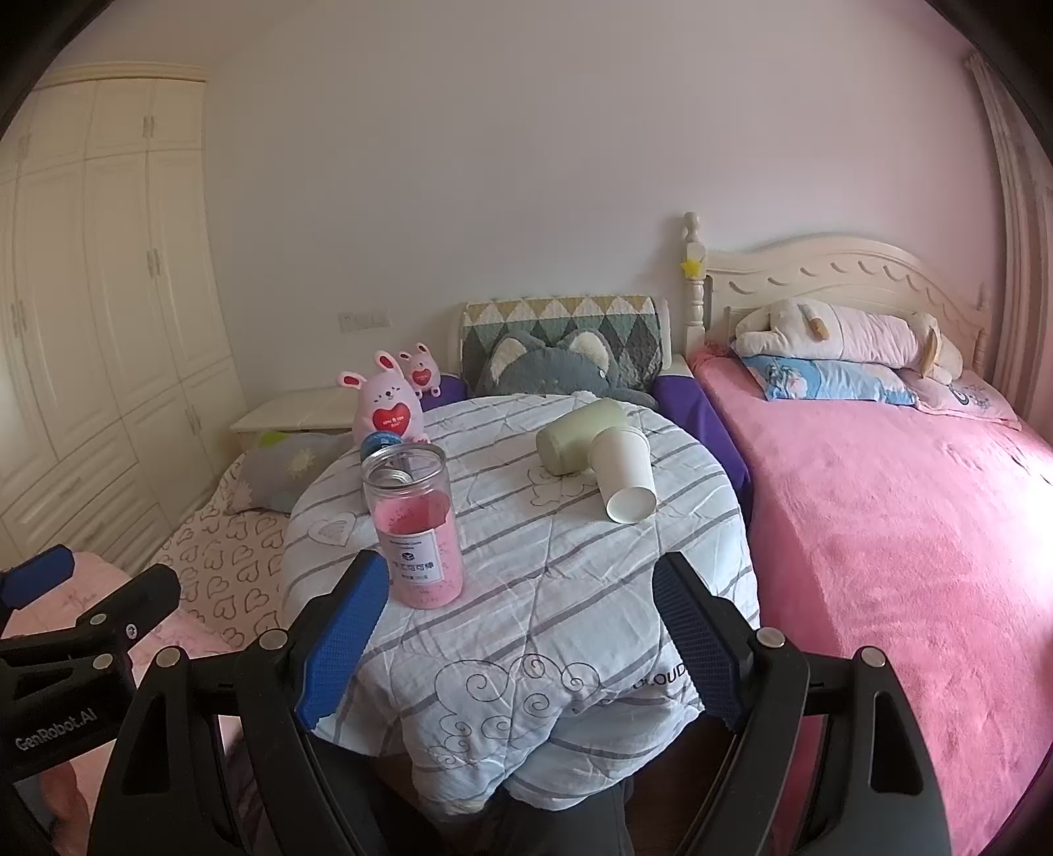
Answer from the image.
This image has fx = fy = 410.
The real width of the white paper cup near x=619, y=453 is roughly 5.9 centimeters.
As the crow flies, the white paper cup near x=619, y=453 to the pink rabbit toy near x=389, y=405 is 33.7 centimeters.
Of the white paper cup near x=619, y=453 and the pink rabbit toy near x=389, y=405, the one with the larger depth is the pink rabbit toy.
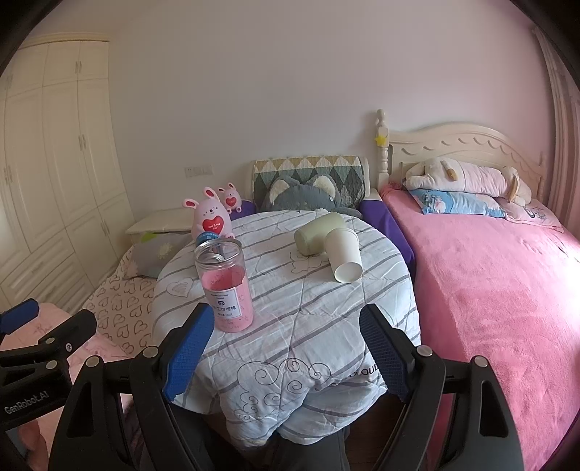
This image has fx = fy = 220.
As the crow flies, the pink rabbit toy near x=210, y=216 to the white paper cup near x=341, y=242 is 33.9 centimeters.
Of the pink rabbit toy near x=210, y=216 and the white paper cup near x=341, y=242, the one with the larger depth is the pink rabbit toy.
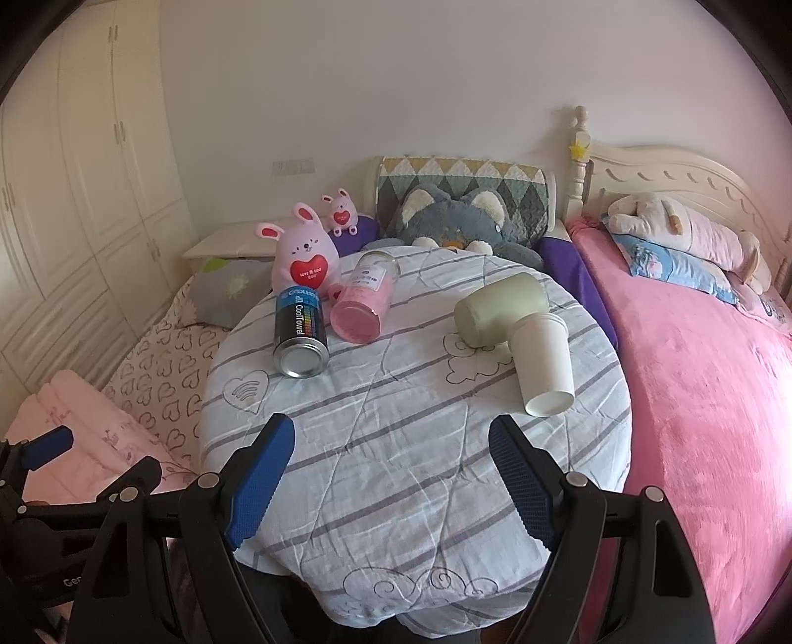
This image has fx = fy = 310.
As the crow flies, the big pink rabbit toy near x=306, y=255 to the blue-and-black can near x=301, y=354 is 17.2 centimeters.
Of the blue-and-black can near x=301, y=354 and the striped quilt near x=391, y=512, the one with the larger depth is the blue-and-black can.
